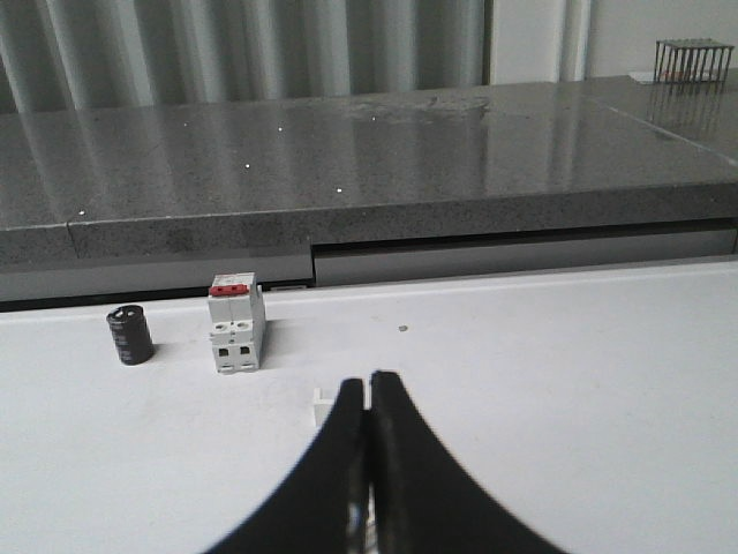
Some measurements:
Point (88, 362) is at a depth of 52 centimeters.
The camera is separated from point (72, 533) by 36 centimeters.
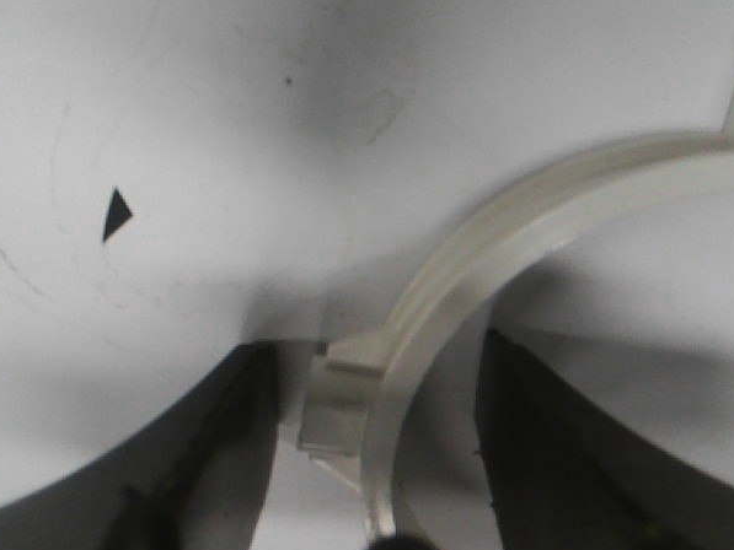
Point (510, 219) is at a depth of 11 centimeters.
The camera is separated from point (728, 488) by 7 centimeters.
